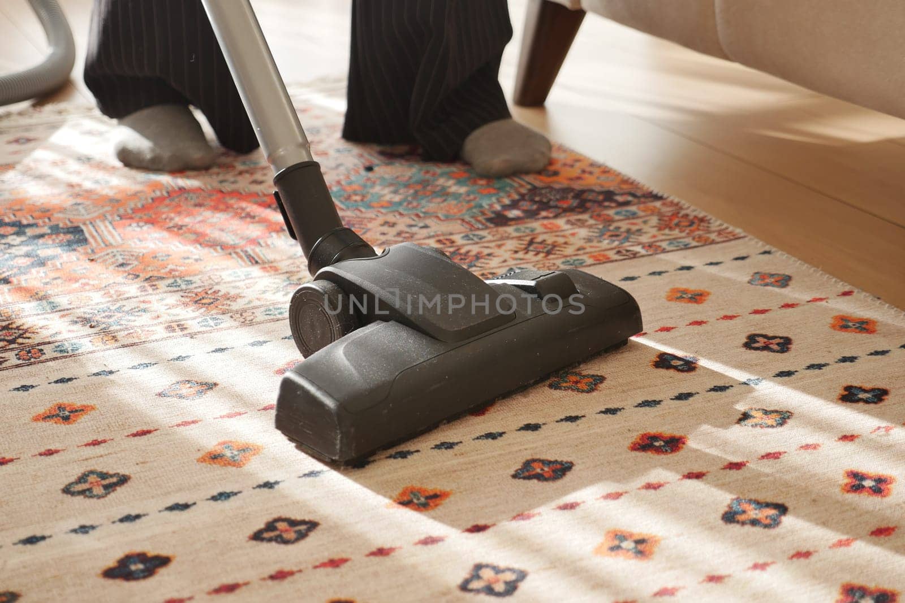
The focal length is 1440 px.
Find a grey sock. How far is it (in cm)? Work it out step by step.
Position in the image: (162, 140)
Edge pixels: (113, 134), (214, 150)
Span in pixels = √((214 - 113)² + (150 - 134)²) = 102 px
Real span ≈ 10.7 cm
Depth = focal length · real span / span in pixels = 1440 · 10.7 / 102 = 151.1 cm
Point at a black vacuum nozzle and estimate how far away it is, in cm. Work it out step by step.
Position in the image: (436, 346)
Edge pixels: (279, 395), (626, 292)
Span in pixels = √((626 - 279)² + (395 - 292)²) = 362 px
Real span ≈ 23.8 cm
Depth = focal length · real span / span in pixels = 1440 · 23.8 / 362 = 94.7 cm
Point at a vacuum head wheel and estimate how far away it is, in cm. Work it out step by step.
Position in the image: (319, 316)
Edge pixels: (301, 354), (336, 285)
Span in pixels = √((336 - 301)² + (354 - 285)²) = 77 px
Real span ≈ 5.3 cm
Depth = focal length · real span / span in pixels = 1440 · 5.3 / 77 = 99.1 cm
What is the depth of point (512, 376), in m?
0.959
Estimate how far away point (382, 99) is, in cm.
157.8
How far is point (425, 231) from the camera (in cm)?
133.1
